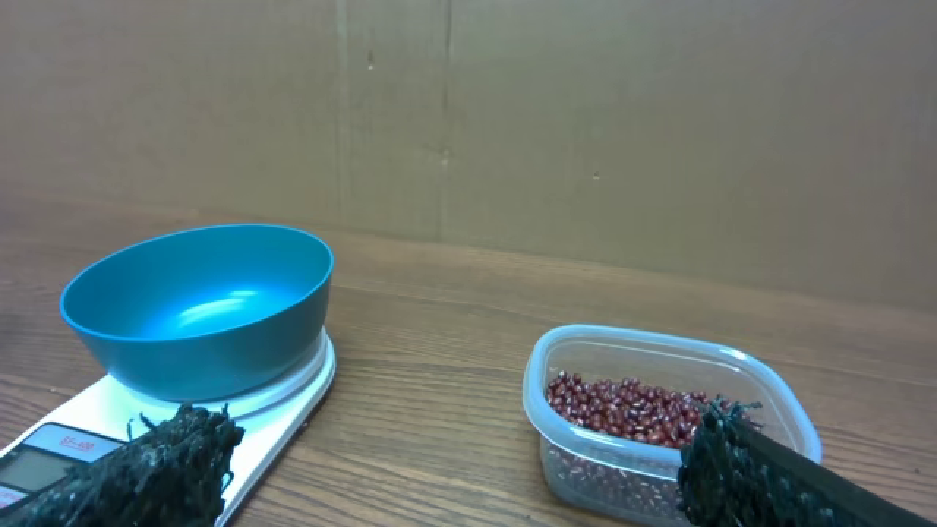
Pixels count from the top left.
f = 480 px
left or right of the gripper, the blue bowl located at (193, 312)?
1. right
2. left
2

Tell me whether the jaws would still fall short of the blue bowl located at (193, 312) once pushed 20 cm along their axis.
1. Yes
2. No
1

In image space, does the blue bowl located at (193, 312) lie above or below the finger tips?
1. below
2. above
2

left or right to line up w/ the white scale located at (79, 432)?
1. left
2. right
1

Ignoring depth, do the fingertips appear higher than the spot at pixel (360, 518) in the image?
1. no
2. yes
2

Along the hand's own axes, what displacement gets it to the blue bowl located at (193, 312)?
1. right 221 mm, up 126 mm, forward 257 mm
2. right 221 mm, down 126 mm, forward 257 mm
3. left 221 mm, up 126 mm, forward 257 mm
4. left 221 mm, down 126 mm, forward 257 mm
4

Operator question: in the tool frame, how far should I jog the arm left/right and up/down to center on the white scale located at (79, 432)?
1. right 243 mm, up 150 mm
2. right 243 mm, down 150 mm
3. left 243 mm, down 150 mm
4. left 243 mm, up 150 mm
3

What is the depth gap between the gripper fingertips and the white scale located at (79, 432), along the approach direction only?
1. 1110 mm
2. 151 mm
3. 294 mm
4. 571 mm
2

